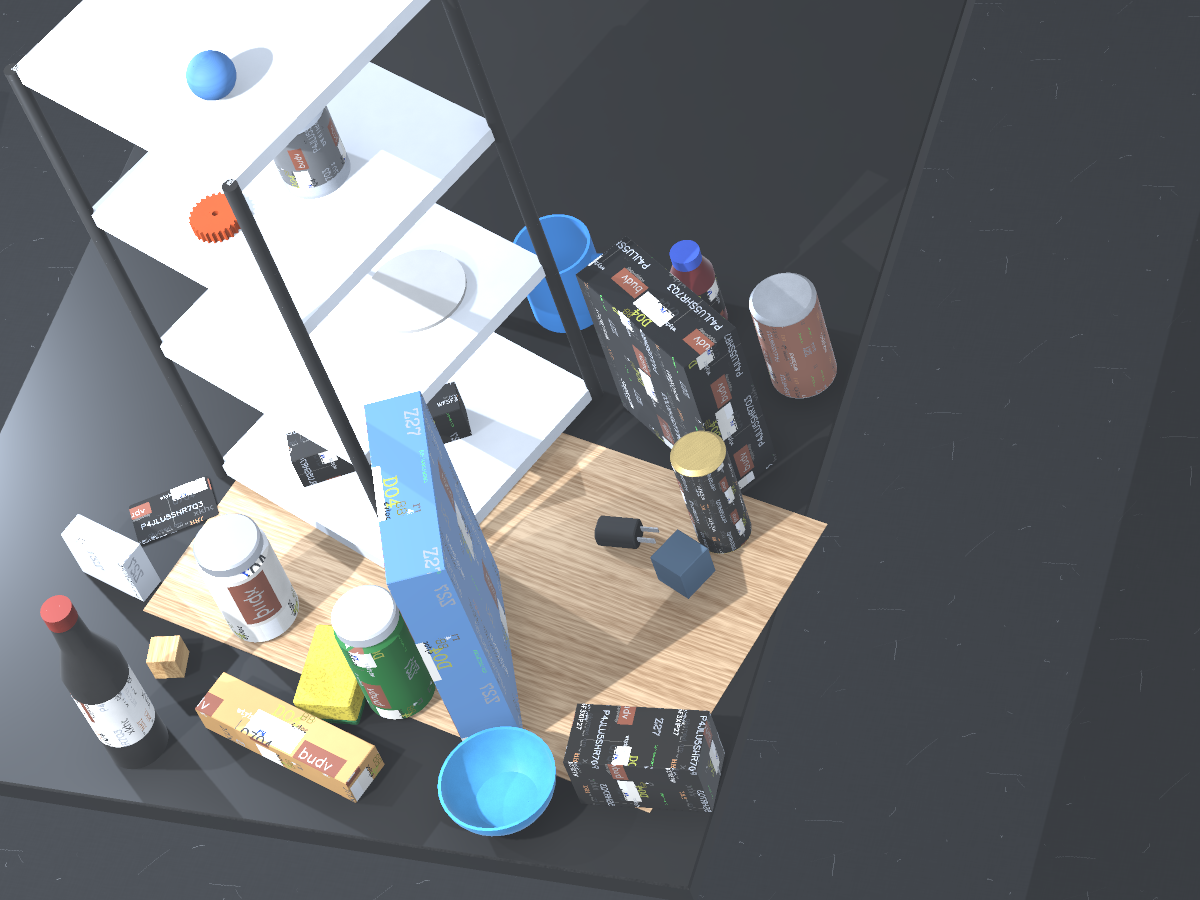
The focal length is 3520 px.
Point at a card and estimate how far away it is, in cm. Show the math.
Pixel: (173, 510)
Edge pixels: (134, 525), (213, 494)
Span in pixels = √((213 - 134)² + (525 - 494)²) = 85 px
True span ≈ 8.5 cm
Depth = focal length · true span / span in pixels = 3520 · 8.5 / 85 = 352.0 cm
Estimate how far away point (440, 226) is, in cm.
339.8
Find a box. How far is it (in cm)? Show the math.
Pixel: (440, 567)
Edge pixels: (367, 404), (507, 725)
Span in pixels = √((507 - 367)² + (725 - 404)²) = 350 px
True span ≈ 32.7 cm
Depth = focal length · true span / span in pixels = 3520 · 32.7 / 350 = 328.9 cm
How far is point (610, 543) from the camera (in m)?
3.375
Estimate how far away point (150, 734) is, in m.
3.336
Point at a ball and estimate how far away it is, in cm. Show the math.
Pixel: (211, 75)
Edge pixels: (193, 57), (228, 92)
Span in pixels = √((228 - 193)² + (92 - 57)²) = 49 px
True span ≈ 4.2 cm
Depth = focal length · true span / span in pixels = 3520 · 4.2 / 49 = 301.7 cm
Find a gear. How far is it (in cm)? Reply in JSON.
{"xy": [213, 219], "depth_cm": 317.9}
